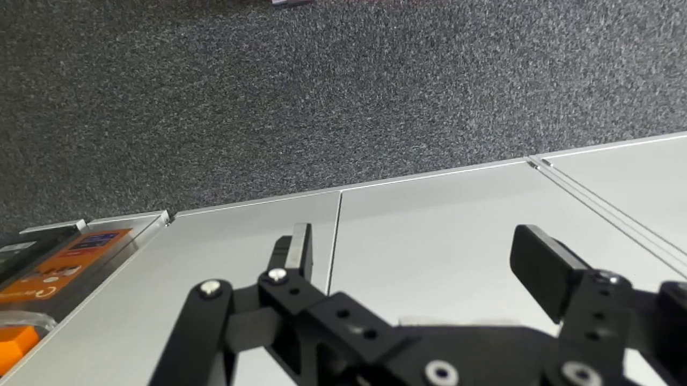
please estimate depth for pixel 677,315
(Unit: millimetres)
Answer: Depth: 101 mm.
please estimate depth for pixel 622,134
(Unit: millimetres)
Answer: Depth: 1186 mm.
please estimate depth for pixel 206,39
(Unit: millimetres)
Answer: Depth: 1160 mm.
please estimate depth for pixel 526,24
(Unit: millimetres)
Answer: Depth: 1088 mm.
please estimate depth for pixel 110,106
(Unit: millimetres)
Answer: Depth: 1261 mm.
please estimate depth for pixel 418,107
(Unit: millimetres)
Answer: Depth: 1197 mm.
